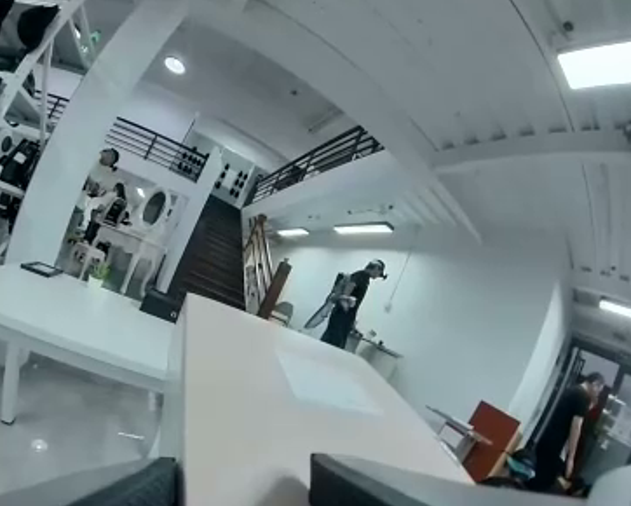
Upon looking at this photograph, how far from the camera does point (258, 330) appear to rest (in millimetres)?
188

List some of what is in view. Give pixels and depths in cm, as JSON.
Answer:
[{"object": "flat box", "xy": [253, 442], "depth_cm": 9.1}]

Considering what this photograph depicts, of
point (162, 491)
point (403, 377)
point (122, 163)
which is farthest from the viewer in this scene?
point (122, 163)

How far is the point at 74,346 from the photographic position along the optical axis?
0.36 meters

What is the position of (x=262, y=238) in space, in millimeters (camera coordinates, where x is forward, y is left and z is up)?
(5427, 1065, 325)

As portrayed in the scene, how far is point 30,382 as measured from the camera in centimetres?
83.7

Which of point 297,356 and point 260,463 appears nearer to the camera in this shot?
point 260,463

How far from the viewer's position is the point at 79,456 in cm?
64.5

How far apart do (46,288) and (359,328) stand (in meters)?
3.90

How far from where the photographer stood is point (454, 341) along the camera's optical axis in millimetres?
2938

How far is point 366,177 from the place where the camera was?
11.747 feet

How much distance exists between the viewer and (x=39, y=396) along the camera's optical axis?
79.7 cm

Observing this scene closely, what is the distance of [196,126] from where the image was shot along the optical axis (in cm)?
681.5

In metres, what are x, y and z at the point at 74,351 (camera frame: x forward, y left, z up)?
(0.361, 0.481, -0.174)

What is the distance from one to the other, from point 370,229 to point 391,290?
945mm

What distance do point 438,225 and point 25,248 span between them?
14.612 ft

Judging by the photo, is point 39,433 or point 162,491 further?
point 39,433

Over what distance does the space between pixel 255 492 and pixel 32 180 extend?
69.62 inches
